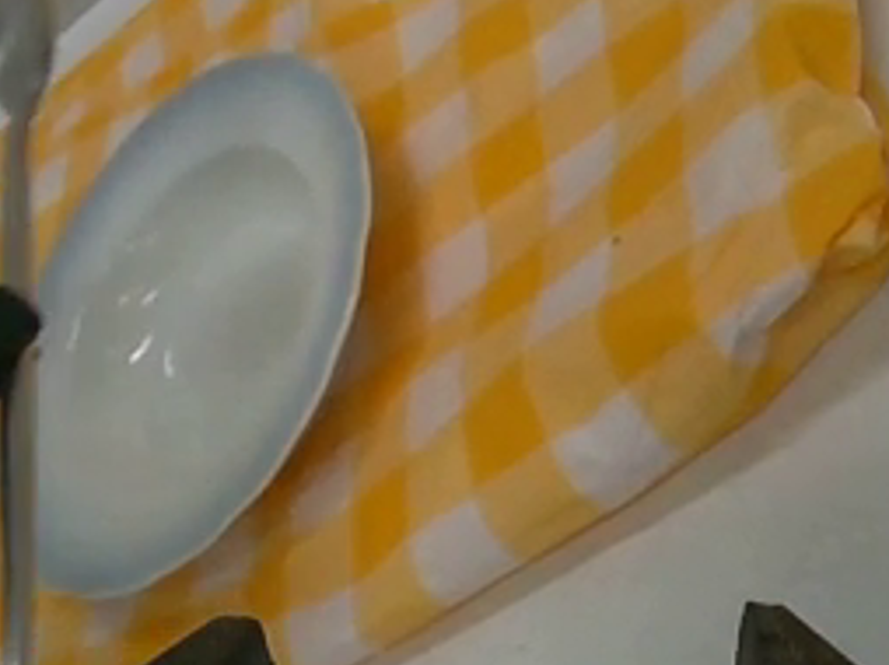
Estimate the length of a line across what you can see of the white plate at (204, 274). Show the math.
Actual size: about 17.6 cm
Opposite edges: (86, 594), (288, 57)
Size in pixels = sqrt((288 - 86)^2 + (594 - 57)^2) = 574 px
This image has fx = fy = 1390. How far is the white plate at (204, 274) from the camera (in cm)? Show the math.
Distance = focal length * actual size / size in pixels = 1390 * 17.6 / 574 = 42.6 cm
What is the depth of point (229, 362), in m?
0.443
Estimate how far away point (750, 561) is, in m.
0.308
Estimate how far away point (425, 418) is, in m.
0.364
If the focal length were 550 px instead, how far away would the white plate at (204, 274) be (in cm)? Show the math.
Distance = focal length * actual size / size in pixels = 550 * 17.6 / 574 = 16.9 cm
